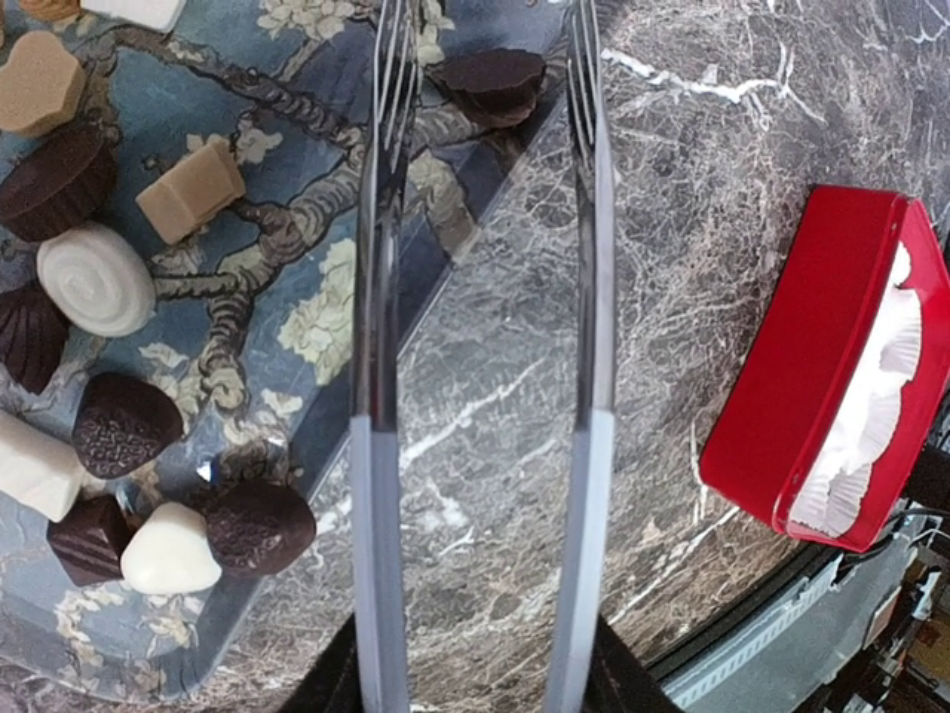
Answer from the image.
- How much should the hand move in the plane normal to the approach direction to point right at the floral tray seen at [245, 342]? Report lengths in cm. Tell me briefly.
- Move 6.7cm left and 3.4cm up.
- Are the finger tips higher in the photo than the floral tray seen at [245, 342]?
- No.
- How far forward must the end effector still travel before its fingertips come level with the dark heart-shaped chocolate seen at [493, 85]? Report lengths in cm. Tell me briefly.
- I'd say 7.8cm.
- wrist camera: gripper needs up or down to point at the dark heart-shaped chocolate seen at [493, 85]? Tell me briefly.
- Needs to go up.
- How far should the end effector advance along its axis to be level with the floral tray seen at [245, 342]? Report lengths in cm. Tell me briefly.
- 6.8cm more.
